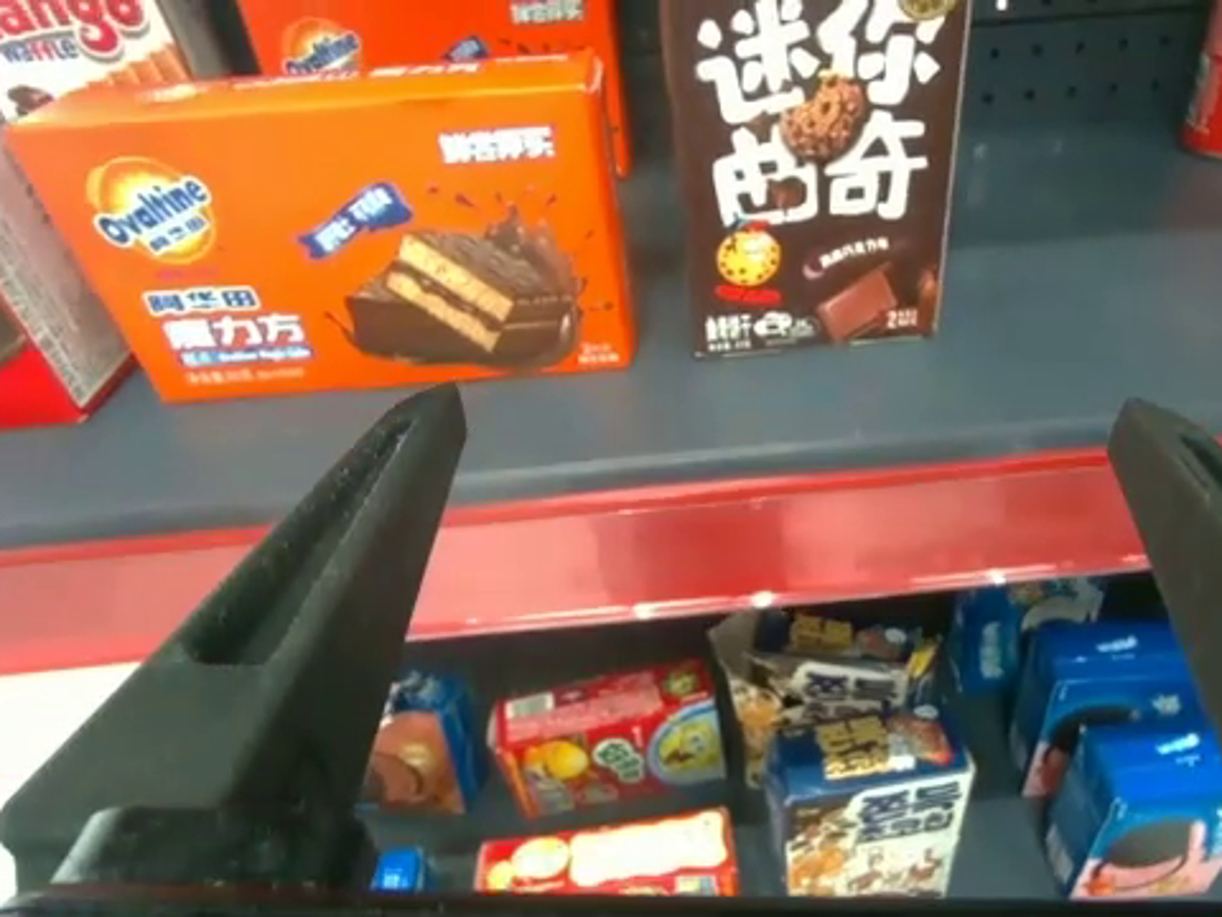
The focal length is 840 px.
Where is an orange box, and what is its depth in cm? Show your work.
Location: (324, 217)
Opposite edges: (70, 248), (616, 208)
Apparent size = sqrt((616 - 70)^2 + (248 - 208)^2) = 547 px
Real size: about 17.6 cm
Distance = focal length * real size / apparent size = 840 * 17.6 / 547 = 27.0 cm
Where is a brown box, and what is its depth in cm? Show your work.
Location: (815, 166)
Opposite edges: (681, 178), (953, 178)
Apparent size = 953 - 681 = 272 px
Real size: about 8.9 cm
Distance = focal length * real size / apparent size = 840 * 8.9 / 272 = 27.5 cm
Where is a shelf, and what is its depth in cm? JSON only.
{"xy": [1055, 291], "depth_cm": 33.3}
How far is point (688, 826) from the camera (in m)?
0.521
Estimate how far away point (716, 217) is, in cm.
27.3
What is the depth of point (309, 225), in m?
0.268
